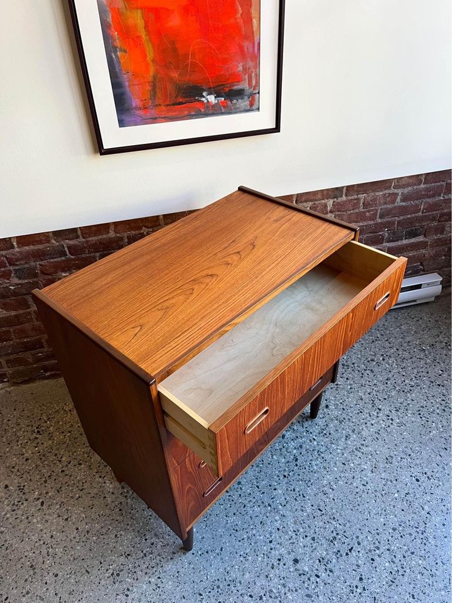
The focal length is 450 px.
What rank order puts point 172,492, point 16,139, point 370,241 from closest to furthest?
point 172,492
point 16,139
point 370,241

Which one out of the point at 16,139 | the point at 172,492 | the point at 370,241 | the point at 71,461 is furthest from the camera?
the point at 370,241

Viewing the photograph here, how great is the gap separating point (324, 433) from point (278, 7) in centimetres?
136

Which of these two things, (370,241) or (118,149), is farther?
(370,241)

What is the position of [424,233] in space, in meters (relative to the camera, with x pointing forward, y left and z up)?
(2.03, -0.89, 0.31)

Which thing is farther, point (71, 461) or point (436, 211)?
point (436, 211)

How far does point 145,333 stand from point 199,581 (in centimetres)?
78

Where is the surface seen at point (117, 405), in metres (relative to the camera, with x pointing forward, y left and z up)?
(1.01, 0.25, -0.23)

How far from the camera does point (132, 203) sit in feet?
4.84

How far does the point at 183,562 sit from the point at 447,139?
1.77m

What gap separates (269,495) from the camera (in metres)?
1.44

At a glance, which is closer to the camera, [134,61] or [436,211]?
[134,61]

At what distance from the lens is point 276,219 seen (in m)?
1.31

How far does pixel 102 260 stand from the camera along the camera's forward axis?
1.15 m

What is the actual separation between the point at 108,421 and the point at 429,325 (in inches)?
59.2

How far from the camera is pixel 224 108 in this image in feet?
4.57

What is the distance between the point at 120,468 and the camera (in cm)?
129

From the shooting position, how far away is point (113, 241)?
1539 millimetres

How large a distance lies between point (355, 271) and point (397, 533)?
31.2 inches

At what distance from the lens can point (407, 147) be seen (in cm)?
174

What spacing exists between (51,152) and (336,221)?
0.85m

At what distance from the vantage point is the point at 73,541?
4.38 ft

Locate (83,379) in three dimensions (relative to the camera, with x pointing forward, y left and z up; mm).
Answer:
(1087, 345, -189)
